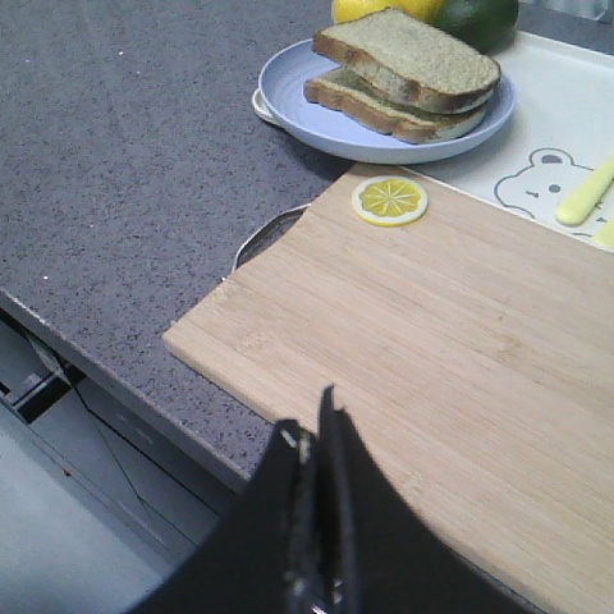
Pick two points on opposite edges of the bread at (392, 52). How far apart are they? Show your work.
Real size ~ 14.4 cm
Endpoints: (338, 24), (483, 101)
Size in pixels = sqrt((483 - 338)**2 + (101 - 24)**2) = 164 px
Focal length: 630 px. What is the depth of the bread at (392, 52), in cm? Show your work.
Distance from the camera = focal length * real size / size in pixels = 630 * 14.4 / 164 = 55.3 cm
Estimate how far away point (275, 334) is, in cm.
40.6
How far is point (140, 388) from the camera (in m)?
0.403
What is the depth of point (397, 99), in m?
0.524
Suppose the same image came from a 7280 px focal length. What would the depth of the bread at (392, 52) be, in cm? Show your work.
Distance from the camera = focal length * real size / size in pixels = 7280 * 14.4 / 164 = 639.2 cm
